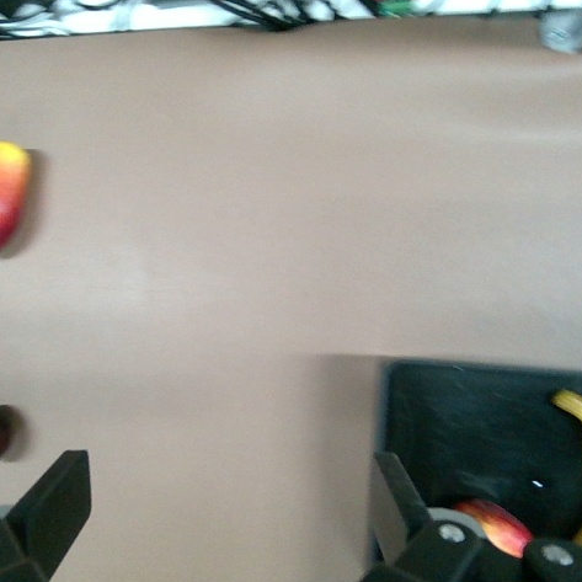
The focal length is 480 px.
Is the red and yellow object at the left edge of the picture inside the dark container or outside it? Outside
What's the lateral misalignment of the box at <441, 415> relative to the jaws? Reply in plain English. Should be 7.1 inches right.
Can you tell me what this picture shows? A robot gripper's black fingers reach over a beige surface with a dark bin at the lower right holding red and yellow items, another red and yellow object at the left edge, and cables along the top.
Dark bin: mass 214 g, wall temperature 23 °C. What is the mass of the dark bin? 214 g
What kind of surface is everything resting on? A smooth beige tabletop
